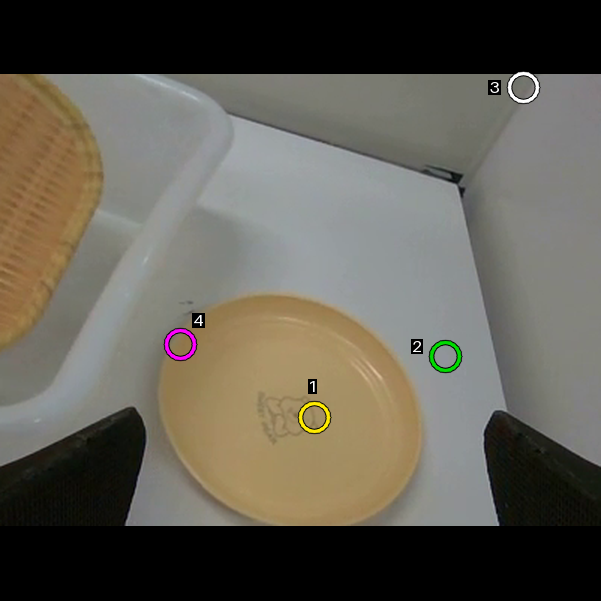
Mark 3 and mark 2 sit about 36.6 centimetres from each other.
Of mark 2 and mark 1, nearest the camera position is mark 1.
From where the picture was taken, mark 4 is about 44.0 centimetres away.
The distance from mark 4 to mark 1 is 11.3 centimetres.
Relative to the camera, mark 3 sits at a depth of 69.6 centimetres.
